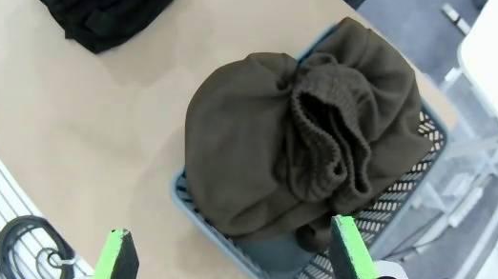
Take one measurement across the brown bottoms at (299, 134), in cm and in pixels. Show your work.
Real size ~ 22.1 cm
Endpoints: (231, 62), (367, 205)
Size in the image = sqrt((367 - 231)**2 + (205 - 62)**2) = 197 px
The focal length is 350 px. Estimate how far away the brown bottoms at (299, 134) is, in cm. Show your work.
Depth = focal length * real size / size in the image = 350 * 22.1 / 197 = 39.3 cm
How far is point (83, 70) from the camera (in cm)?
49.5
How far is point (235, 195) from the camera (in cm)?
37.9
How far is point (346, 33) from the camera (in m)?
0.383
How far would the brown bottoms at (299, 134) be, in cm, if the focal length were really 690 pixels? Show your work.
Depth = focal length * real size / size in the image = 690 * 22.1 / 197 = 77.4 cm
